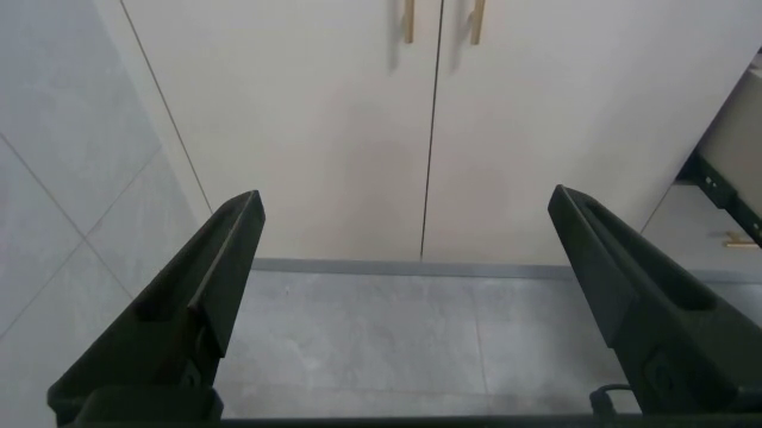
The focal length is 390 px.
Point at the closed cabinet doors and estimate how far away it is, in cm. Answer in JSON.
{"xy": [298, 119], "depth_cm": 57.2}
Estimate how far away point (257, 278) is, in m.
0.907
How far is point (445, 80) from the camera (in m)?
0.519
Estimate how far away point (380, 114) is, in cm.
56.0
